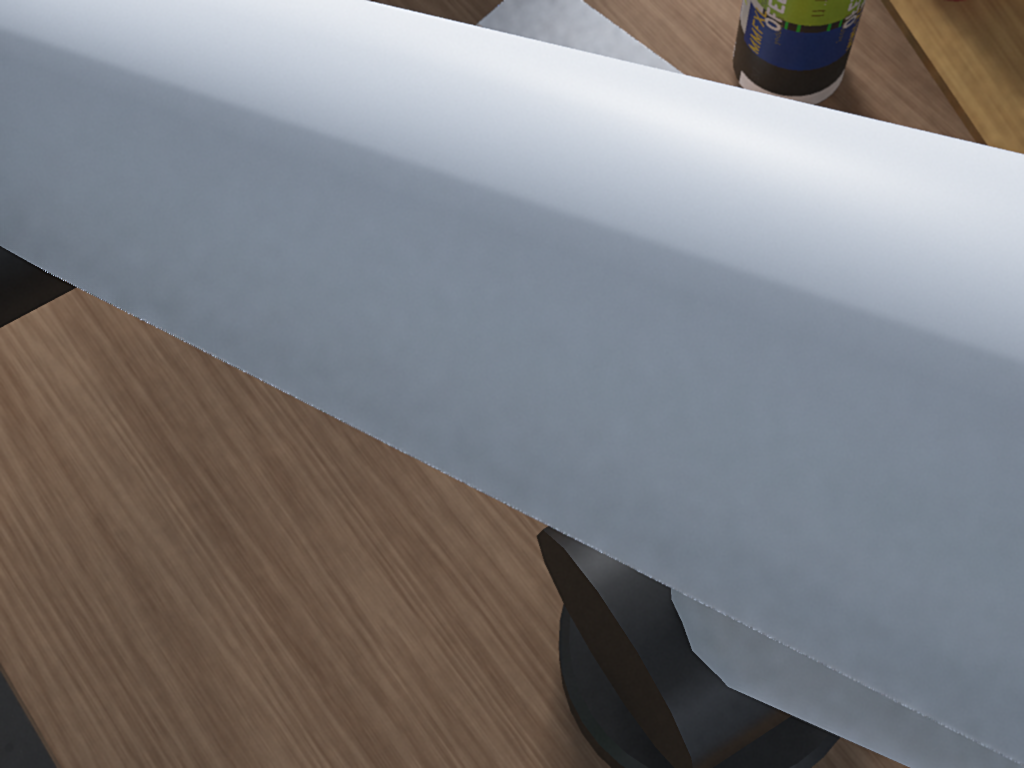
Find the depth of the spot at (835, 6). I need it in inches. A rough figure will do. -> 22 in
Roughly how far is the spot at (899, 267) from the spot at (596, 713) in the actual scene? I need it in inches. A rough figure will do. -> 15 in
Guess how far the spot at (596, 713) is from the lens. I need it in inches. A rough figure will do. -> 19 in
